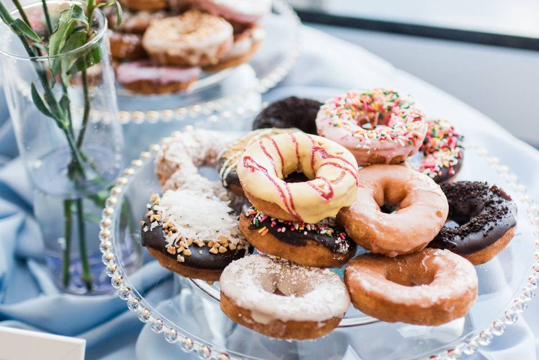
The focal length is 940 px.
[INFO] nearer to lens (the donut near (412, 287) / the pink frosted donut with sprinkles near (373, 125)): the donut
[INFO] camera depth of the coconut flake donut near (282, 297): 64 cm
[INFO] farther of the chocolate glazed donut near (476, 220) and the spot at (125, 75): the spot at (125, 75)
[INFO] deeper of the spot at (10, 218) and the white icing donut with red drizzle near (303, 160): the spot at (10, 218)
